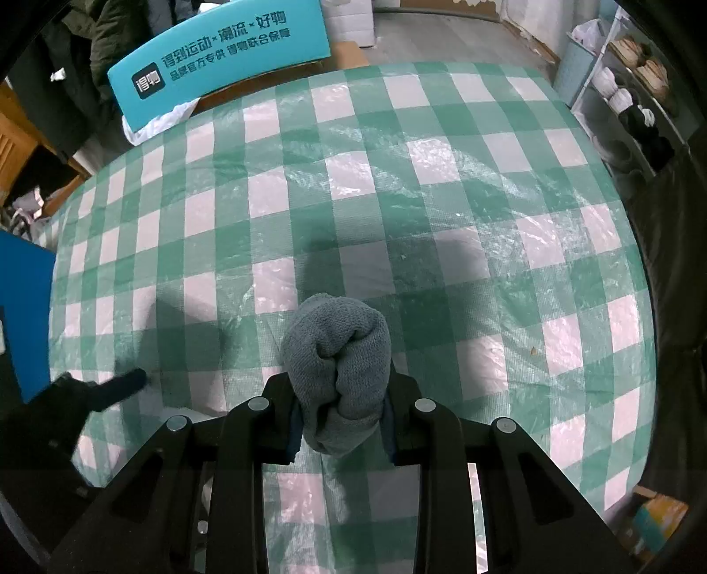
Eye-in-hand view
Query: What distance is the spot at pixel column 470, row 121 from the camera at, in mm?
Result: Approximately 163 millimetres
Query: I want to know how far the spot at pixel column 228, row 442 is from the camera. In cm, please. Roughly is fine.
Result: Approximately 6 centimetres
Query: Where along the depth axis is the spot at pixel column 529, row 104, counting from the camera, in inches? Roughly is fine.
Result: Approximately 6 inches
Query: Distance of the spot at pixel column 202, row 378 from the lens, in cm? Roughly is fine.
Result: Approximately 16 centimetres
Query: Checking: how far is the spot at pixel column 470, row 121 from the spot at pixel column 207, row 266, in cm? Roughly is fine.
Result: Approximately 22 centimetres
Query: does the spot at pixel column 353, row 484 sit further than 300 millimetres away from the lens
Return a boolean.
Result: False
